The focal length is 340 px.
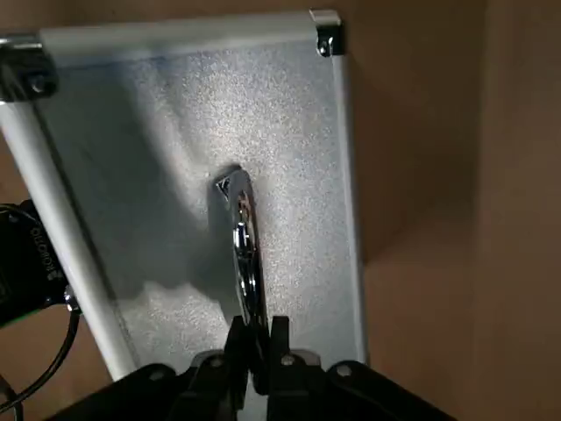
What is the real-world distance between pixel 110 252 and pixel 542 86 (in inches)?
13.13

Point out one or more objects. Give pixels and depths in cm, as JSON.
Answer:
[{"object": "chrome handle", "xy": [238, 228], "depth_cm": 13.8}]

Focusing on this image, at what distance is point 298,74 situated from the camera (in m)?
0.16

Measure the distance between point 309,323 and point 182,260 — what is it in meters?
0.10

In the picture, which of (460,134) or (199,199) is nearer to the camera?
(199,199)

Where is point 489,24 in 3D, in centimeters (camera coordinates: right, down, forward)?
(16.4, -14.9, 26.6)

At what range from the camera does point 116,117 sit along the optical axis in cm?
13.4

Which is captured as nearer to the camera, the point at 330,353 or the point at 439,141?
the point at 330,353

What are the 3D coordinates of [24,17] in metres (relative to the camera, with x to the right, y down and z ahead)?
(-0.299, -0.226, 0.395)

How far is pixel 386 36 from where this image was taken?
29.2 centimetres

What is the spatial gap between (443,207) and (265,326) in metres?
0.26

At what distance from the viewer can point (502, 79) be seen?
278 mm

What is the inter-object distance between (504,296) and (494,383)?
0.413 feet

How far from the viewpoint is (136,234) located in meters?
0.15

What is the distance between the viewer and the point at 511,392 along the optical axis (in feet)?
1.31

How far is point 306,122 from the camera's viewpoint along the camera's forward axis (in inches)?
6.63

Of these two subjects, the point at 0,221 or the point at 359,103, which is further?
the point at 359,103

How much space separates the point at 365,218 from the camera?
0.36 meters
